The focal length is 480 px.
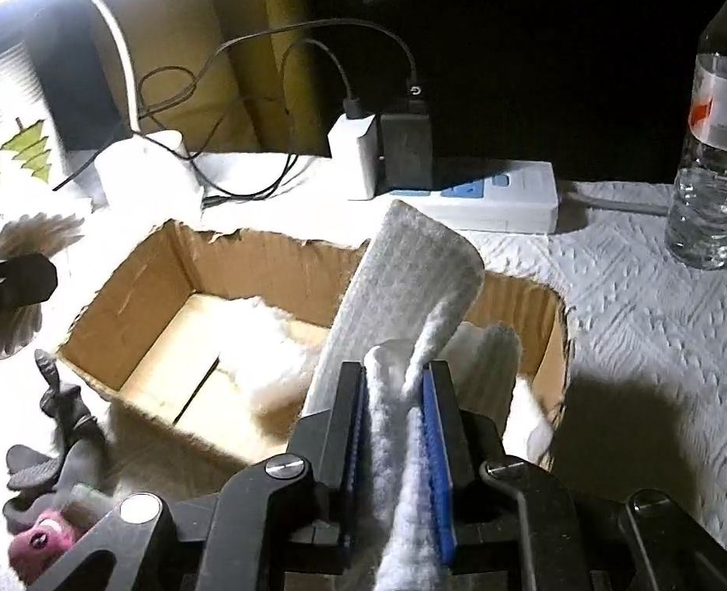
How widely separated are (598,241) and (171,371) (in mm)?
326

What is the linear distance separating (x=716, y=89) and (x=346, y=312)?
0.887 feet

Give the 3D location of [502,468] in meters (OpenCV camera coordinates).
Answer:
(0.024, 0.031, 0.078)

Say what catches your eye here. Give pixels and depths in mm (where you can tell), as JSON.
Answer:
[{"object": "folded white cloth", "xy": [399, 302], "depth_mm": 129}, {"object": "pink plush toy", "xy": [43, 542]}, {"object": "bag", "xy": [15, 332], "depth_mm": 147}, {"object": "box", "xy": [128, 302], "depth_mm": 289}, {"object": "water bottle", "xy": [720, 139]}, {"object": "power strip", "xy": [477, 193], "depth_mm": 361}]

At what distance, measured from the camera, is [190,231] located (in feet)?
1.000

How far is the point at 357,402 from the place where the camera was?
0.107 metres

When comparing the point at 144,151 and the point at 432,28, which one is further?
the point at 432,28

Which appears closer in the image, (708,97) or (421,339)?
(421,339)

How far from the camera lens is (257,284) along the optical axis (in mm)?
309

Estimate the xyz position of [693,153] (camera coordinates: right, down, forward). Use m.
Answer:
(0.227, -0.093, 0.260)

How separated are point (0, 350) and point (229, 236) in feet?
0.557

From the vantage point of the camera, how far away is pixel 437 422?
96mm

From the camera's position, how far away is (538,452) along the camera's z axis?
168mm

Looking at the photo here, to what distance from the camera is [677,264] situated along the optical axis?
30.7 centimetres

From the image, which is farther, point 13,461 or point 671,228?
point 671,228

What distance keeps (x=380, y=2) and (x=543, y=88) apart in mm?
235

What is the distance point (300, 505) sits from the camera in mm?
77

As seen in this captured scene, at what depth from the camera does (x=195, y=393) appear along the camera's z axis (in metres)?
0.284
